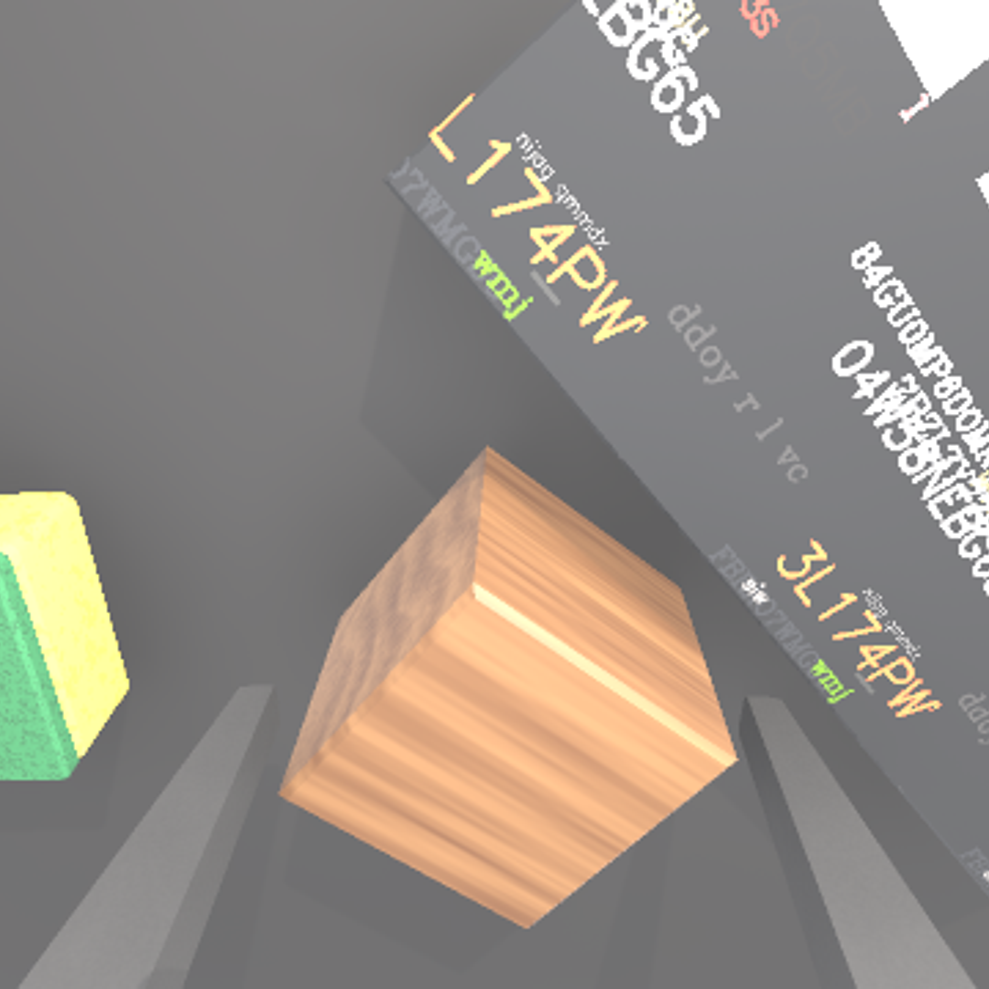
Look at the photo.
Is the box at [984, 374] less than 20 cm away from the gripper tips or not? Answer yes or no.
Yes.
Is the cube at [509, 701] less than 5.4 cm away from the gripper tips or not? Answer yes or no.
Yes.
Is the point at [605, 570] less than 6.4 cm away from the gripper tips or not? Answer yes or no.
Yes.
